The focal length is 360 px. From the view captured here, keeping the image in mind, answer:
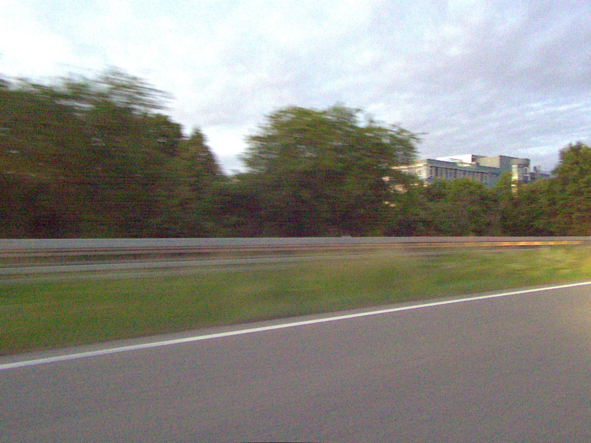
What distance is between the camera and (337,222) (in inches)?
1080

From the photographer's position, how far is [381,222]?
30.5 meters

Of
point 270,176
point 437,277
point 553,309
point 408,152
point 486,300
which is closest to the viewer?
point 553,309

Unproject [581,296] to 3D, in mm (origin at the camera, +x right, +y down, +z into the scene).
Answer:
(6191, 1564, 8136)

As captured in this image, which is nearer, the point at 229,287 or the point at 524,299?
the point at 229,287

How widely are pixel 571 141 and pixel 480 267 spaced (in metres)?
51.0

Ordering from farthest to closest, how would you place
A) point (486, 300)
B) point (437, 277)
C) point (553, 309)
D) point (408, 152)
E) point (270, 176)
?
1. point (408, 152)
2. point (270, 176)
3. point (437, 277)
4. point (486, 300)
5. point (553, 309)

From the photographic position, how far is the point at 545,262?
12880mm

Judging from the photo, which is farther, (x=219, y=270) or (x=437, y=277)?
(x=437, y=277)

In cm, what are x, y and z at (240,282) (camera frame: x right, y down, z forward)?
(-107, 115, 706)

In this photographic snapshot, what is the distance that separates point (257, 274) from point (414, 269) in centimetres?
381

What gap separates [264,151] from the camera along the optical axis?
79.6 ft

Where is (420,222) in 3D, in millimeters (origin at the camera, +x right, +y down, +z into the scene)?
(15430, 109, 45862)

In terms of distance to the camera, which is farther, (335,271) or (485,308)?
(335,271)

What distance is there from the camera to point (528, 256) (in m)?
13.1

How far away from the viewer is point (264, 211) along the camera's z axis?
23.7 m

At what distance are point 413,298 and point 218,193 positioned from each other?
17801mm

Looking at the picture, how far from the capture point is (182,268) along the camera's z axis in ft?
25.7

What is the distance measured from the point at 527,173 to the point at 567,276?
3100 inches

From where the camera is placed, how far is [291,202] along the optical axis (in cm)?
2345

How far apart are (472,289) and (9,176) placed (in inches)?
747

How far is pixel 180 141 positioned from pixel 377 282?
32.7 metres

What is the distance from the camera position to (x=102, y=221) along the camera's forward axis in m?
18.3
